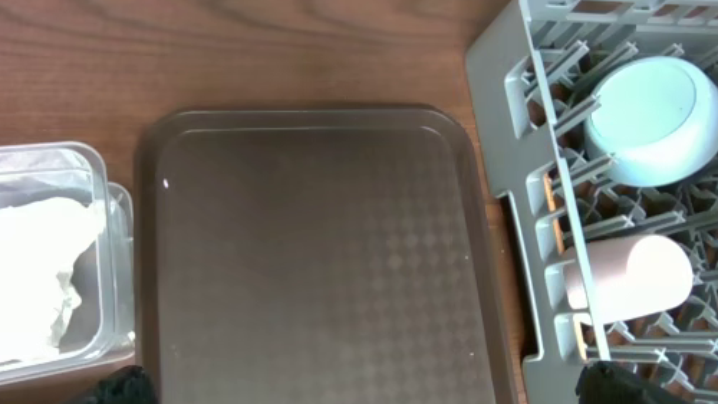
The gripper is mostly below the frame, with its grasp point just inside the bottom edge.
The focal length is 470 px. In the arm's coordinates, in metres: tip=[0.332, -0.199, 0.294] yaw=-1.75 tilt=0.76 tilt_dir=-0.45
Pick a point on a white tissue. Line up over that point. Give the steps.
White tissue: at (39, 235)
Where the gripper would land: (270, 359)
Error right in the picture ≈ -0.169 m
Error up in the picture ≈ 0.083 m
Picture right, in the arm's axes = (cos(yaw), sin(yaw)) = (cos(-1.75), sin(-1.75)) = (-0.178, -0.984)
Picture up, in the arm's axes = (-sin(yaw), cos(yaw)) = (0.984, -0.178)
Move = error right × picture right + error up × picture up = -0.169 × (-0.178, -0.984) + 0.083 × (0.984, -0.178) = (0.112, 0.152) m
Target = tip + move = (0.332, -0.199) + (0.112, 0.152) = (0.444, -0.047) m
Distance to move = √(0.112² + 0.152²) = 0.189 m
Lined up to begin with (within 0.02 m)? 0.189 ≥ 0.02, so no
